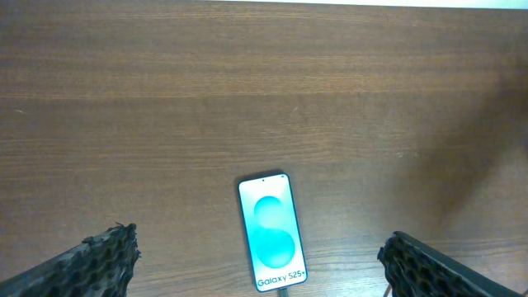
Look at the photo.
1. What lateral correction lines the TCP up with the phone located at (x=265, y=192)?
right: 0.1 centimetres
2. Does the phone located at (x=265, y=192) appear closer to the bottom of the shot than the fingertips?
no
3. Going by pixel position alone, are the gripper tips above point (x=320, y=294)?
yes
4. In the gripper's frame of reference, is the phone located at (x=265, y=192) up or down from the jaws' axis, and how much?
down: 15.2 centimetres
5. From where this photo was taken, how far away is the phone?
38.3 centimetres
